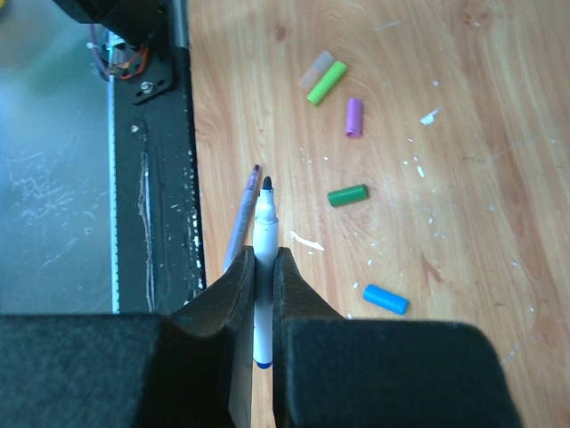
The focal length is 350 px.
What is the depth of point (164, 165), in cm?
38.9
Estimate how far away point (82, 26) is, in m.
0.512
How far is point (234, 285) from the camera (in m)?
0.099
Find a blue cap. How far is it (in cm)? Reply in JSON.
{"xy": [375, 294], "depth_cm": 25.5}
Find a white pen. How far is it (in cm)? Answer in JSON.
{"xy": [265, 247], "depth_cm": 12.7}
